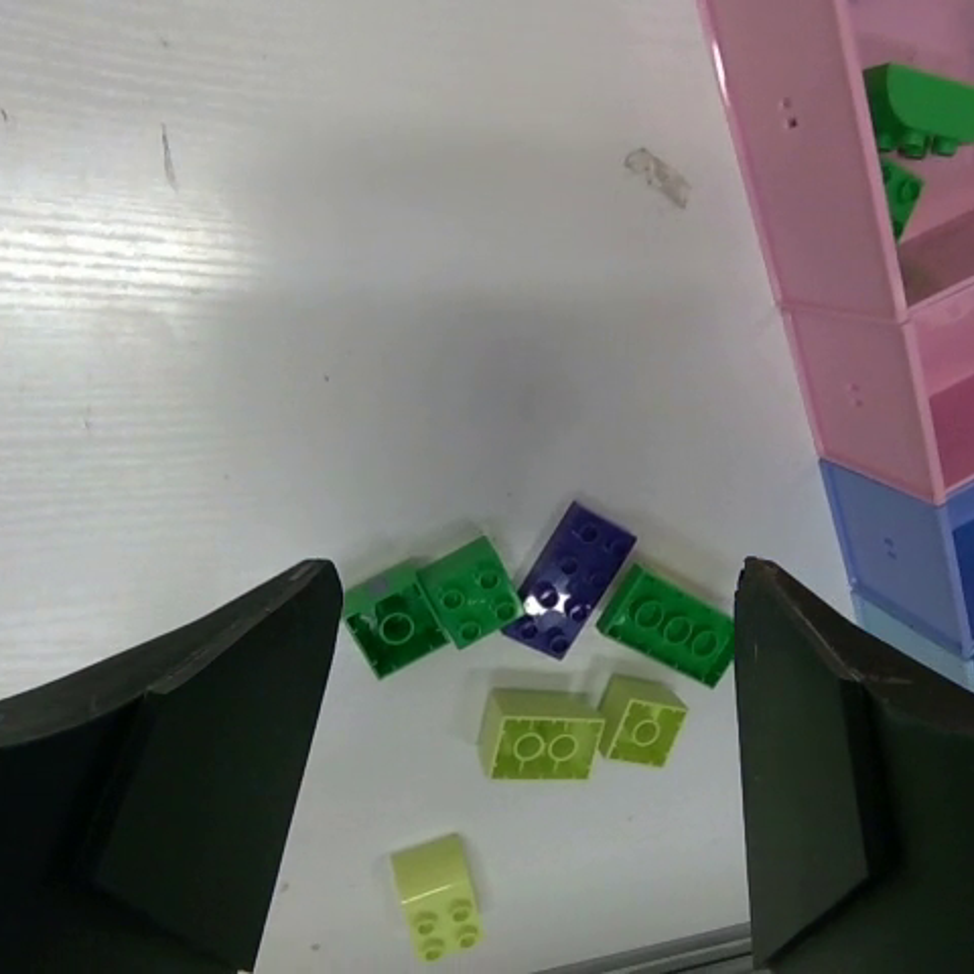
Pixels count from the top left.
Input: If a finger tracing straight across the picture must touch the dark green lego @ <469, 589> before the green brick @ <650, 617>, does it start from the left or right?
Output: Left
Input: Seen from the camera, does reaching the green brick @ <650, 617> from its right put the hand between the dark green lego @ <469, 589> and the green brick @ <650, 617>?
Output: No
